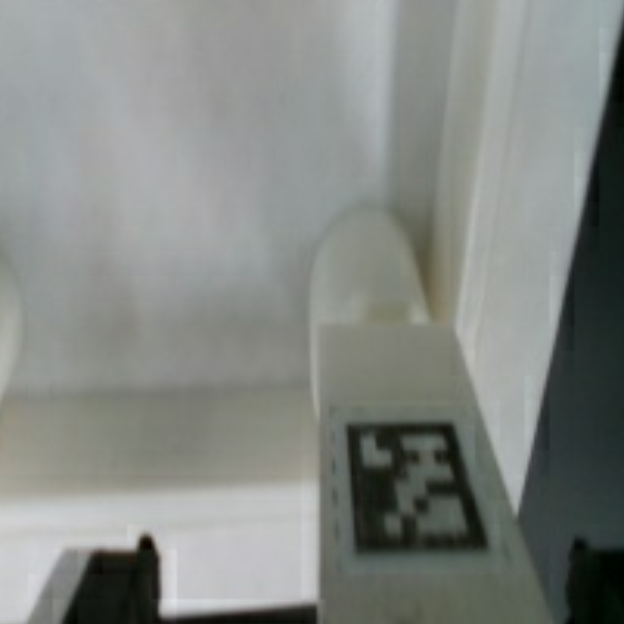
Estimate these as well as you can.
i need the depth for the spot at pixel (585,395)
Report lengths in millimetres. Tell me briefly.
Looks like 168 mm.

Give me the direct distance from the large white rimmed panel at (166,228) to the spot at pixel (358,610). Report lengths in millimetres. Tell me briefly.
Around 91 mm.

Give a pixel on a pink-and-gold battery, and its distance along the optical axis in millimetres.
I can't see the pink-and-gold battery here.

